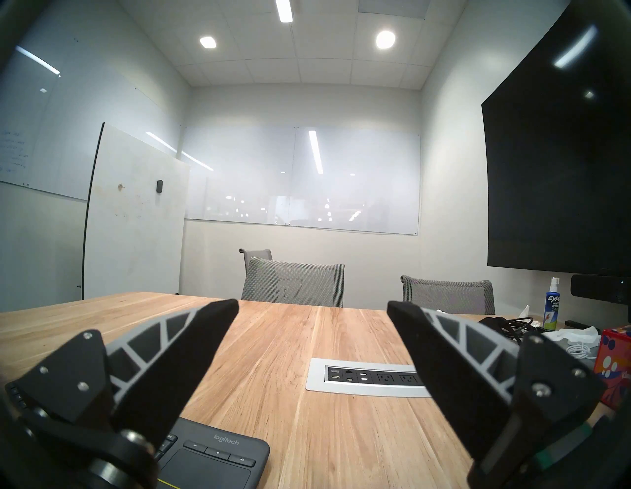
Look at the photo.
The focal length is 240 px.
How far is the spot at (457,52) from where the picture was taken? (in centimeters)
173
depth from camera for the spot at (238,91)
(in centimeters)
297
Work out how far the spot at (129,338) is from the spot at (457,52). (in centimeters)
268
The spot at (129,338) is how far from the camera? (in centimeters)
6
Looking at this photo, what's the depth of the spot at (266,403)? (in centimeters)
32
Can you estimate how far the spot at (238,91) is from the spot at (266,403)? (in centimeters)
354
